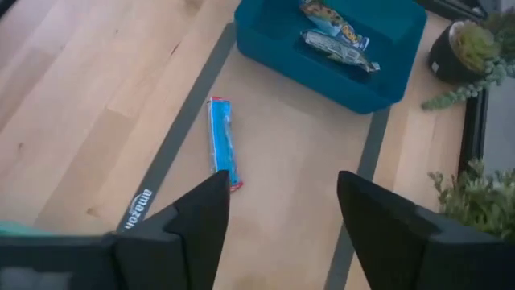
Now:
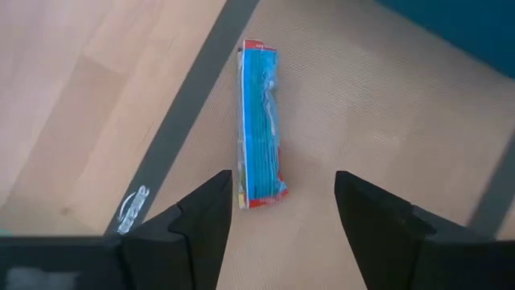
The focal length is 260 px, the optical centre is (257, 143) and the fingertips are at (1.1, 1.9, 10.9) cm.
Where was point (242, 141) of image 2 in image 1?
[213, 153]
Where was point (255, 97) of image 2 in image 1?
[219, 127]
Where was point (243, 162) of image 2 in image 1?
[214, 166]
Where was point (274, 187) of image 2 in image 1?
[234, 180]
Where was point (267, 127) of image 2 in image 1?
[227, 144]
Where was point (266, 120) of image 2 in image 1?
[227, 140]
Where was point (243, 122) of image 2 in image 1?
[213, 142]
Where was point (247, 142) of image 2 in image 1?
[216, 154]
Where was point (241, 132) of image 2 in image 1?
[212, 148]
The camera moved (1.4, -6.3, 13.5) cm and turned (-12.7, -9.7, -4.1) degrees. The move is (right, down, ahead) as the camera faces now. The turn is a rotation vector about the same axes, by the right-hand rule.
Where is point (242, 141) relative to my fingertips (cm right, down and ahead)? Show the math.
Same point in image 1: (213, 153)
Lens distortion: small
With the camera's turn undone = (213, 153) rotated by (12.7, 9.7, 4.1) degrees = (259, 93)
Parallax in y = 93 - 141 = -48 px
Pixels from centre = 93 - 143 = -50 px
Depth = (focal length * move down - pixels from centre * move ahead) / parallax = (260 * (-6.3) - (-50) * 13.5) / (-48) = (-1638 - (-675)) / (-48) = -963 / (-48) = 20.1 cm
Right of the camera = (x - centre x) * depth / focal length = (242 - 257) * 20.1 / 260 = -1.2 cm
Down from the camera = (y - centre y) * depth / focal length = (141 - 143) * 20.1 / 260 = -0.2 cm
Offset = (right, down, depth) - fingertips = (-1.2, -0.2, 20.1) - (1.1, 1.9, 10.9) = (-2.3, -2.1, 9.2) cm
Between the fingers? no
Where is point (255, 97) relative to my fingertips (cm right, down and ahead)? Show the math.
Same point in image 1: (219, 127)
Lens distortion: small
With the camera's turn undone = (219, 127) rotated by (12.7, 9.7, 4.1) degrees = (266, 67)
Parallax in y = 67 - 97 = -30 px
Pixels from centre = 67 - 143 = -76 px
Depth = (focal length * move down - pixels from centre * move ahead) / parallax = (260 * (-6.3) - (-76) * 13.5) / (-30) = (-1638 - (-1026)) / (-30) = -612 / (-30) = 20.4 cm
Right of the camera = (x - centre x) * depth / focal length = (255 - 257) * 20.4 / 260 = -0.2 cm
Down from the camera = (y - centre y) * depth / focal length = (97 - 143) * 20.4 / 260 = -3.6 cm
Offset = (right, down, depth) - fingertips = (-0.2, -3.6, 20.4) - (1.1, 1.9, 10.9) = (-1.3, -5.5, 9.5) cm
Between the fingers? no
